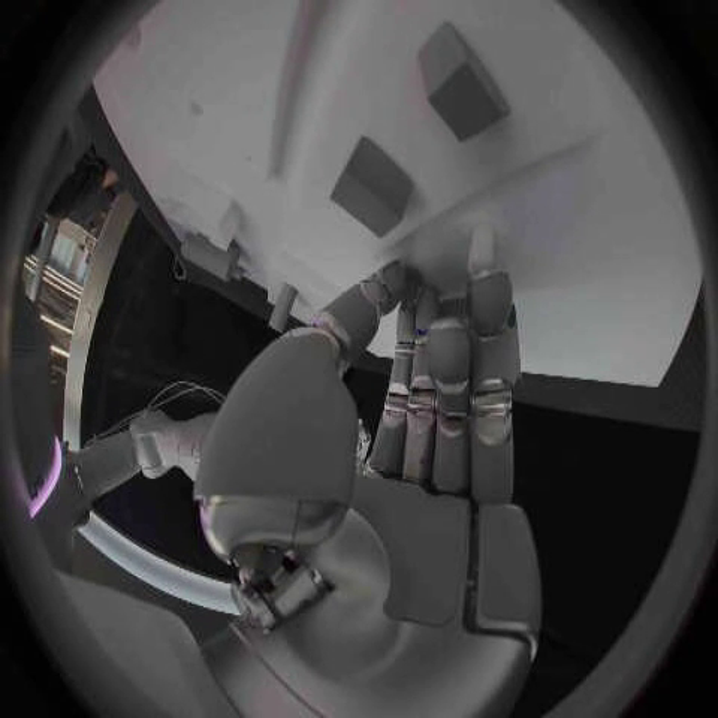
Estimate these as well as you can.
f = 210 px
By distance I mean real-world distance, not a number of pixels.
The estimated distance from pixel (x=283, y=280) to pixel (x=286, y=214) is 2.9 inches.
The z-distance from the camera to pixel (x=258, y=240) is 5.9 inches.
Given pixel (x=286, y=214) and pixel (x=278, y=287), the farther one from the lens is pixel (x=278, y=287).
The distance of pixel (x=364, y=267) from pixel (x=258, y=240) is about 3.9 inches.
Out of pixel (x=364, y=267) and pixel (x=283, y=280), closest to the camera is pixel (x=364, y=267).
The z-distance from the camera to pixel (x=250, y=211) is 4.6 inches.
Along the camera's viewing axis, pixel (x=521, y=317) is 4.0 inches out.
